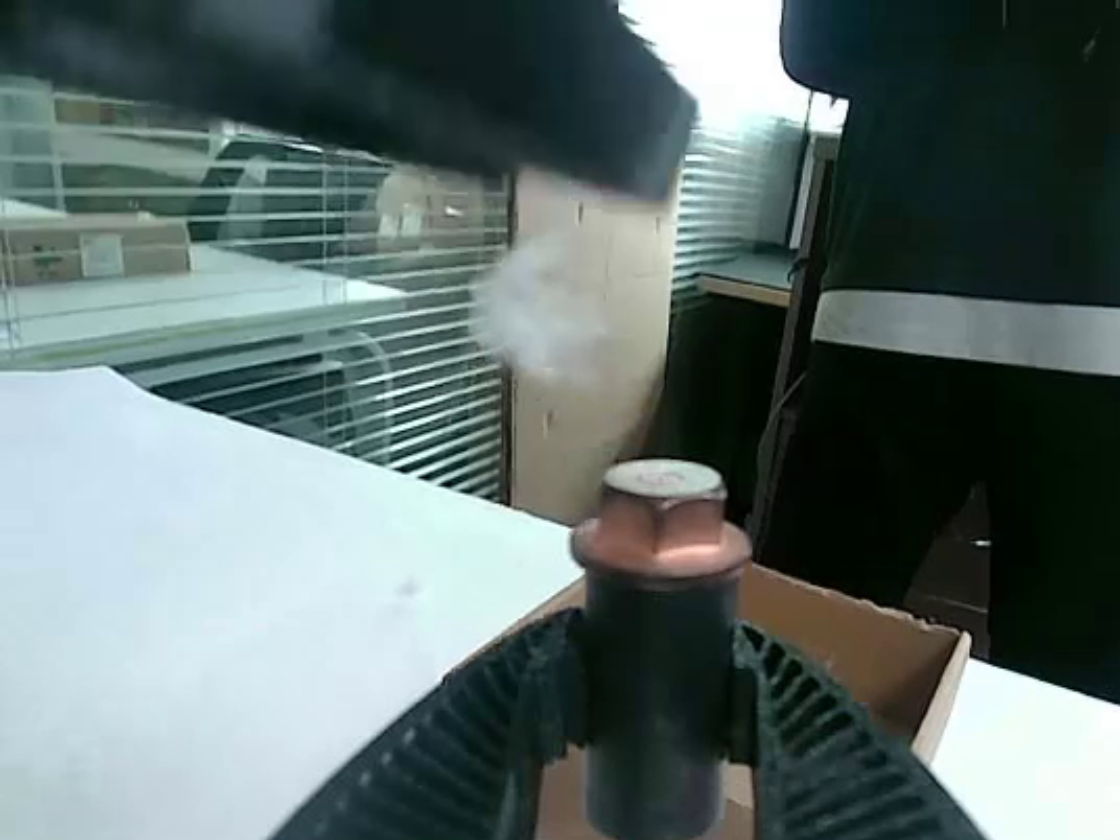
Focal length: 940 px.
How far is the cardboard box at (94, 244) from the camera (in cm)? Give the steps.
Actual size ≈ 5.2 cm
Edges: (94, 215), (95, 276)
Size in pixels = √((95 - 94)² + (276 - 215)²) = 61 px
Distance from the camera = focal length · actual size / size in pixels = 940 · 5.2 / 61 = 80.1 cm
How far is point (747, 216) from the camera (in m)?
1.65
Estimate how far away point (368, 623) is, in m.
0.44
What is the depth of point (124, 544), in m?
0.48
